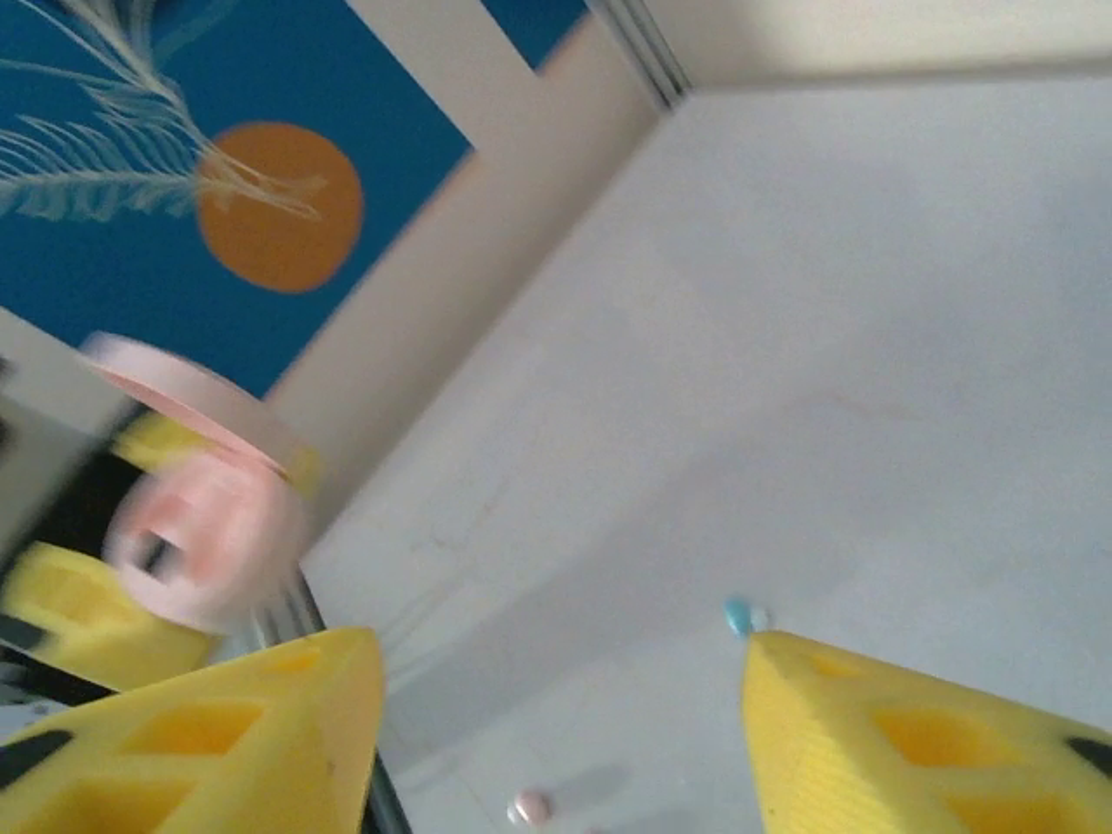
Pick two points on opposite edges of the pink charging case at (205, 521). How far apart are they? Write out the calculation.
Real size ≈ 6.2 cm
Opposite edges: (189, 361), (216, 631)
Apparent size = √((216 − 189)² + (631 − 361)²) = 271 px
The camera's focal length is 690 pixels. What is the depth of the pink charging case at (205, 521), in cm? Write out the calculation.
Depth = focal length × real size ÷ apparent size = 690 × 6.2 ÷ 271 = 15.8 cm
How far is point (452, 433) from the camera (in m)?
0.710
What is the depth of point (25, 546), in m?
0.206
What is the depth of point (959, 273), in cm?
44.6
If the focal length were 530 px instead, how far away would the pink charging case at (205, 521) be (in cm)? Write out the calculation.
Depth = focal length × real size ÷ apparent size = 530 × 6.2 ÷ 271 = 12.1 cm
